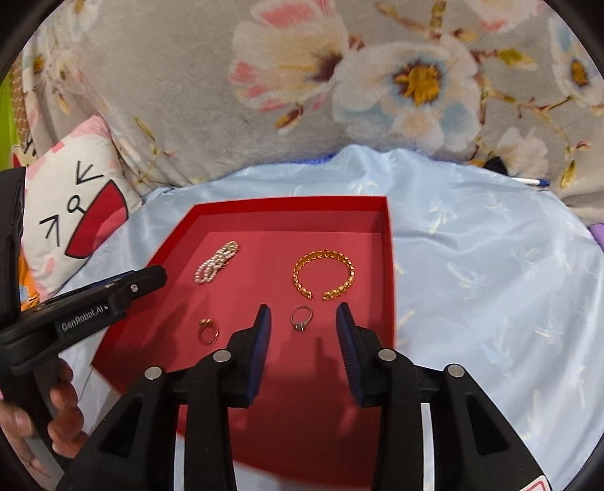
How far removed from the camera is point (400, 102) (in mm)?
251

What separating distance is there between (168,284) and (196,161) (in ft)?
0.894

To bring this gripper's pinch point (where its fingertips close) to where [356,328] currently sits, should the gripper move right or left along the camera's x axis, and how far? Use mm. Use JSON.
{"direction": "right", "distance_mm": 21}

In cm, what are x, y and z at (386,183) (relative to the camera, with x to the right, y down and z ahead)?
(10.4, -8.8, 27.2)

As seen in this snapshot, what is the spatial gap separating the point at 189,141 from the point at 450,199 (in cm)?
43.3

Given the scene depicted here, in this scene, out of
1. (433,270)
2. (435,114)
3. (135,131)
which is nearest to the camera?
(433,270)

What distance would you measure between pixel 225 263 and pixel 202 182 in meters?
0.254

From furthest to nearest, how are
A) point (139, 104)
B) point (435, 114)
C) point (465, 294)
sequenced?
point (139, 104) > point (435, 114) > point (465, 294)

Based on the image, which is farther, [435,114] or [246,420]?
[435,114]

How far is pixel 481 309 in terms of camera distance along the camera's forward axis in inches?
6.28

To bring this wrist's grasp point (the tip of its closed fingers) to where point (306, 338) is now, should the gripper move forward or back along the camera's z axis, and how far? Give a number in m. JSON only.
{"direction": "forward", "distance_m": 0.055}

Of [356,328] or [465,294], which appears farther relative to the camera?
[465,294]

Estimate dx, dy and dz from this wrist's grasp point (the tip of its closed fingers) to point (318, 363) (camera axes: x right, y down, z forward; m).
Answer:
(0.010, 0.048, 0.038)

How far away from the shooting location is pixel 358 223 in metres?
0.251

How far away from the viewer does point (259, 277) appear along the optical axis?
0.240 meters

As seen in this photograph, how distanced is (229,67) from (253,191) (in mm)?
197

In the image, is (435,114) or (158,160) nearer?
(435,114)

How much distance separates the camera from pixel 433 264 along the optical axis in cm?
20.6

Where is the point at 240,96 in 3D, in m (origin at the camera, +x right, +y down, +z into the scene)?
(-0.095, -0.237, 0.285)

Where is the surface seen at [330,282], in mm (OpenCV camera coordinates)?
(26, 27, 219)

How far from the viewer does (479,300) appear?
16.6cm

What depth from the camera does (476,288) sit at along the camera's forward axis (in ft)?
0.571

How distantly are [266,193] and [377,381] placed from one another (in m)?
0.286

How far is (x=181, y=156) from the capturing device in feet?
1.282

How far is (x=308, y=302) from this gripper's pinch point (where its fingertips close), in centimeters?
7.9

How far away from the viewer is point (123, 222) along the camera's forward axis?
388 mm

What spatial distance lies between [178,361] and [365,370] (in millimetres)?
189
